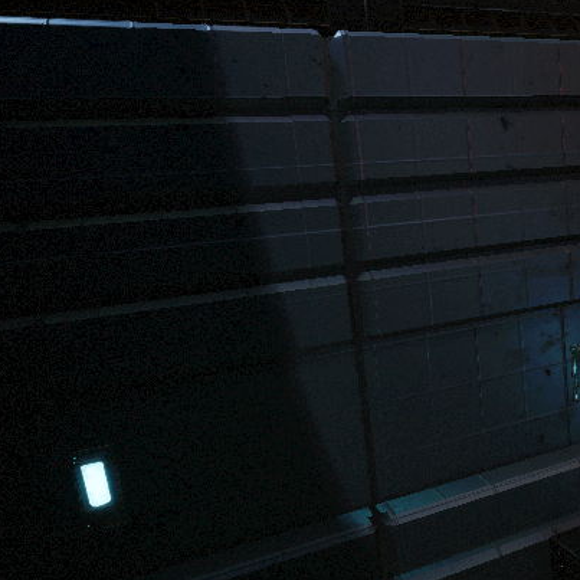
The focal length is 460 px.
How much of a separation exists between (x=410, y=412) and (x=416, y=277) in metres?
1.82

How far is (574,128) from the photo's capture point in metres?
5.92

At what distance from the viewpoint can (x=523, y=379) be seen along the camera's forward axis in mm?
6244

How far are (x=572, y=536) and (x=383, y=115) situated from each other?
6.41 metres

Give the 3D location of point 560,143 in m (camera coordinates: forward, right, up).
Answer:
(5.88, 3.71, 2.02)

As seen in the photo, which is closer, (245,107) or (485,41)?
(245,107)

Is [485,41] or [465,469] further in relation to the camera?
[465,469]

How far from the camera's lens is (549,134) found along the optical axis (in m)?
5.84

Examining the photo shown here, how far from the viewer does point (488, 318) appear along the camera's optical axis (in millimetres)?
5916

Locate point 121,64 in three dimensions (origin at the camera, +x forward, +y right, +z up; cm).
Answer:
(487, -163, 224)

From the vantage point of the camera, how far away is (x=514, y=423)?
6262mm

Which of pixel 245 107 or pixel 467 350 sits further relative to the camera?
pixel 467 350

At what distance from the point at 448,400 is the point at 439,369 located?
47cm

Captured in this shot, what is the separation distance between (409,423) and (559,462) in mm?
2553

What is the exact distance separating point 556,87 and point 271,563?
279 inches

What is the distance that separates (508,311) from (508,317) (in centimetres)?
28

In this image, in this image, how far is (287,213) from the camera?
207 inches

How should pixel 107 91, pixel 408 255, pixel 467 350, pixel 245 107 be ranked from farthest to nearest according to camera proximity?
pixel 467 350, pixel 408 255, pixel 245 107, pixel 107 91

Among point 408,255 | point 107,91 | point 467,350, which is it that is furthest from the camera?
point 467,350

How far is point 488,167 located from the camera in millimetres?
5700

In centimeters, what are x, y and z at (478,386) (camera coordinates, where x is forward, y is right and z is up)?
(611, 264, -134)

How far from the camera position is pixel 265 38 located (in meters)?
5.10

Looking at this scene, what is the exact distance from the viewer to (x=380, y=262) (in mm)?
5560
